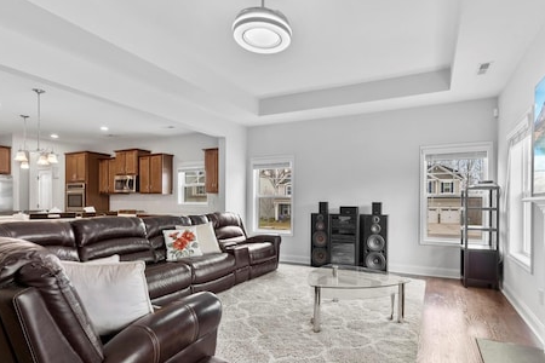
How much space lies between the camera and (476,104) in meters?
4.84

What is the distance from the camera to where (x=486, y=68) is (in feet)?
12.4

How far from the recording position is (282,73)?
4770 mm

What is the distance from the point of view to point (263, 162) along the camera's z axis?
262 inches

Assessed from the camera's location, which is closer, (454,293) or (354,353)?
(354,353)

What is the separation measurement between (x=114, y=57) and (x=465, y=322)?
14.9 feet

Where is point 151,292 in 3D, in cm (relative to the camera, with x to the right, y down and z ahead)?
(-112, 104, 319)

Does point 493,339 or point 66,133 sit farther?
point 66,133

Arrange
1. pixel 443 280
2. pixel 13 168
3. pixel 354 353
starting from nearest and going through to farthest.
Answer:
pixel 354 353
pixel 443 280
pixel 13 168

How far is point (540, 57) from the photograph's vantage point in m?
2.90

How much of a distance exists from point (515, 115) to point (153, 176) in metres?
6.88

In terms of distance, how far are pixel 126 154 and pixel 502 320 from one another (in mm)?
7844

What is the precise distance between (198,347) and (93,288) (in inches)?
22.8

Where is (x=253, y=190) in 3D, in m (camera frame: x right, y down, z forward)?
(-0.36, 0.20, 6.80)

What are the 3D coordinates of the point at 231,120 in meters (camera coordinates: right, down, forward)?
(-0.71, -1.08, 6.26)

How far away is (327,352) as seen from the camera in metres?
2.43

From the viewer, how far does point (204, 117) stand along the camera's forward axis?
5812 mm

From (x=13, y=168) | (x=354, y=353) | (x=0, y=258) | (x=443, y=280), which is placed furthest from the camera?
(x=13, y=168)

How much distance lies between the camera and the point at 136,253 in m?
3.78

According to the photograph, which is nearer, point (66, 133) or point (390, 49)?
point (390, 49)

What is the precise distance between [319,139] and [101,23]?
3.69 m

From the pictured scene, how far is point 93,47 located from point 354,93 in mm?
3359

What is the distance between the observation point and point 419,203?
205 inches
